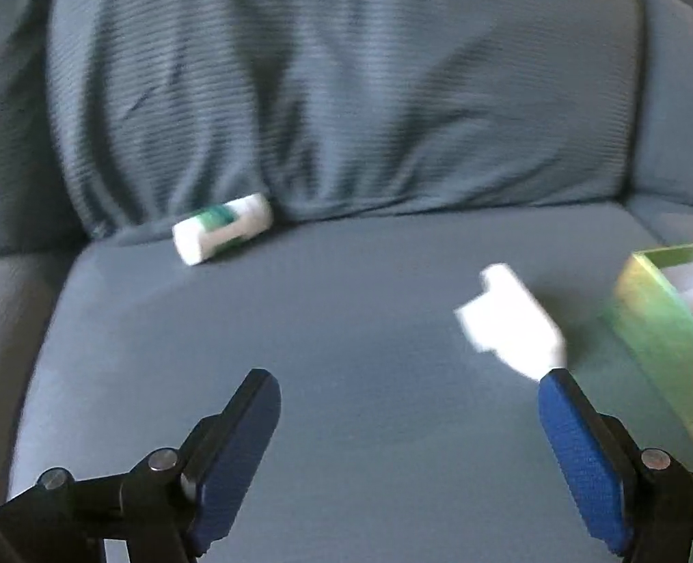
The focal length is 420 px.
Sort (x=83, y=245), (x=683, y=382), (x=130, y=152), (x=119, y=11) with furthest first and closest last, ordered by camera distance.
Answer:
(x=83, y=245) > (x=130, y=152) > (x=119, y=11) > (x=683, y=382)

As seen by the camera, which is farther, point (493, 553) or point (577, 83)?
point (577, 83)

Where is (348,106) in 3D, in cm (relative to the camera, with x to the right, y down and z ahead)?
(-0.2, -14.8, 34.0)

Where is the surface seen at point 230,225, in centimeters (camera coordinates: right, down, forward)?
(-10.1, -4.7, 35.4)

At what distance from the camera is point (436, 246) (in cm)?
38.2

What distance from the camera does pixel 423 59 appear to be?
0.321 metres

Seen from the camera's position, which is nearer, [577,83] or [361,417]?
[361,417]

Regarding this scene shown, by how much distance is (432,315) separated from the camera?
0.316m

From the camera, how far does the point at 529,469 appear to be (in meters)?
0.217

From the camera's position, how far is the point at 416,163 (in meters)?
0.382

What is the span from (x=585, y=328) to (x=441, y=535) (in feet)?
0.681

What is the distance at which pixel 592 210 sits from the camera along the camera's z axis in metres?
0.450

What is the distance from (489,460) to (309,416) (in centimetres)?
11.1

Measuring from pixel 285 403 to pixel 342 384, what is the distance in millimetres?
39

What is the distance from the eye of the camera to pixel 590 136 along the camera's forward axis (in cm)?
39.5

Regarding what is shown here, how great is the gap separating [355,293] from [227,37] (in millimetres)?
235

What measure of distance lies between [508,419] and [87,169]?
393mm

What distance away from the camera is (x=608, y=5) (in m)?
0.329

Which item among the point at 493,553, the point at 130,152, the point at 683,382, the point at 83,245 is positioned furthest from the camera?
the point at 83,245

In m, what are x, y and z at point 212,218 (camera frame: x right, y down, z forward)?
(-0.116, -0.052, 0.346)

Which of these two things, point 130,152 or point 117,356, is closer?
point 117,356

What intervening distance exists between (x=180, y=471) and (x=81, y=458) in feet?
0.687

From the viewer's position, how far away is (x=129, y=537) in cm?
5.7
